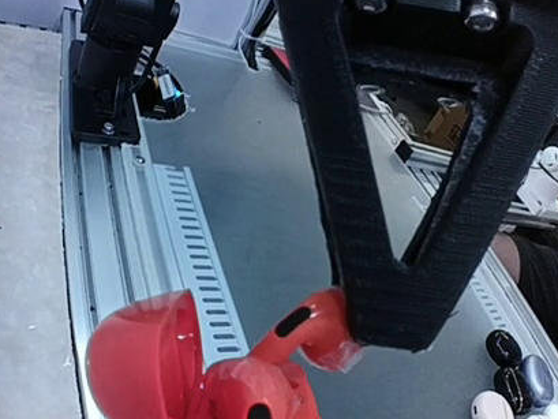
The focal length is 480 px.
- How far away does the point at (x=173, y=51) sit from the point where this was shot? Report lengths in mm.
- 655 mm
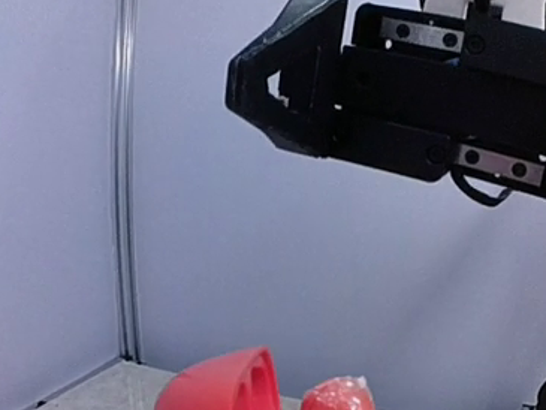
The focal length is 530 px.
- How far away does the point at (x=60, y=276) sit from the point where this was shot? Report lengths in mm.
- 849 mm
